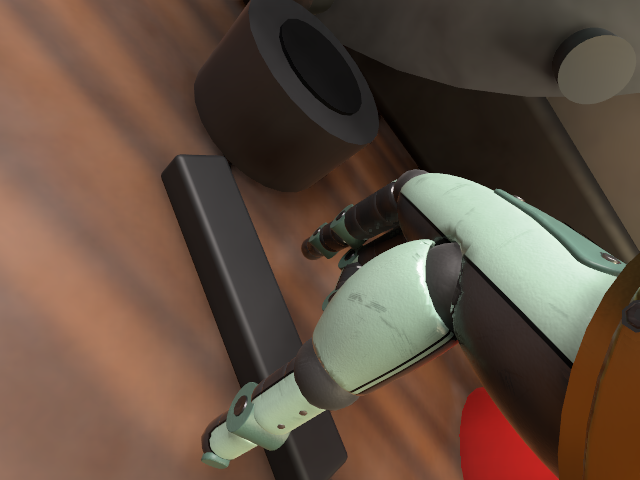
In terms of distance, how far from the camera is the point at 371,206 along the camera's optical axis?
0.133 m

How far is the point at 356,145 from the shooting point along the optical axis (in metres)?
0.190

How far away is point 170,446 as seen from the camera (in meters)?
0.126

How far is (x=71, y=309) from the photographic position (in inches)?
4.79

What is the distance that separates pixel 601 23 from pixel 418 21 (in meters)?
0.093

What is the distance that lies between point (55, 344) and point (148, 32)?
160 millimetres

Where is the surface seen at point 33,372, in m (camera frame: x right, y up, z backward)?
(-0.082, -0.038, -0.109)

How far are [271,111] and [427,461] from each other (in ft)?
0.660

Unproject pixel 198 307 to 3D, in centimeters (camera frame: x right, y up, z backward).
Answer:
(-4.9, -2.7, -15.3)

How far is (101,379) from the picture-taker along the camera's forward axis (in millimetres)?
120

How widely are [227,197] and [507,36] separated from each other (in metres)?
0.180

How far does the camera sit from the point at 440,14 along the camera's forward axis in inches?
8.65

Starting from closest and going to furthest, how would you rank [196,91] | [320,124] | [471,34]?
[320,124]
[196,91]
[471,34]

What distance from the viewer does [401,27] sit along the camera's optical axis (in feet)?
0.757

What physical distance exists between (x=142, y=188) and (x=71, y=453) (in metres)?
0.095

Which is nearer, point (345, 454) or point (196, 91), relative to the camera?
point (345, 454)

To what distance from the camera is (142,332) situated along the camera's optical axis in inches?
5.27

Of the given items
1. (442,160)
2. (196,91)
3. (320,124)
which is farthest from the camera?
(442,160)

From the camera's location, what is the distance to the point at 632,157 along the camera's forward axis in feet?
1.000

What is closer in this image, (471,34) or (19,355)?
(19,355)

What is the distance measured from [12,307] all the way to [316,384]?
9.3 cm

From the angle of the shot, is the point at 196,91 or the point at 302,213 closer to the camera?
the point at 196,91

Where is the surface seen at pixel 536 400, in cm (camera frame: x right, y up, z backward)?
(3.1, -2.3, -5.5)
